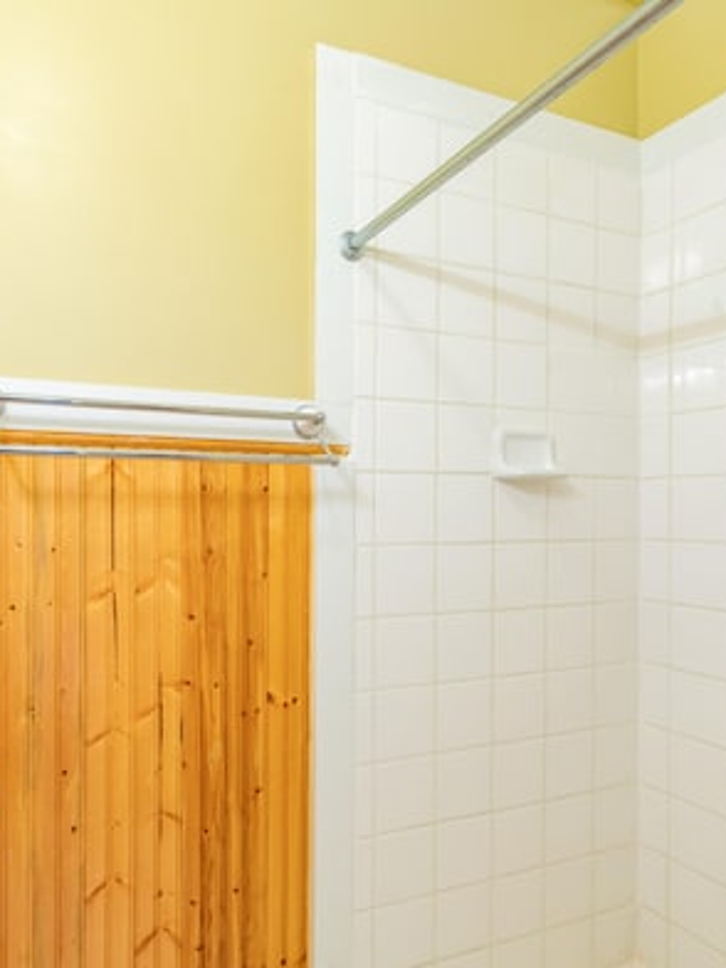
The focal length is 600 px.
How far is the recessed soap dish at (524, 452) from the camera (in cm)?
133.3
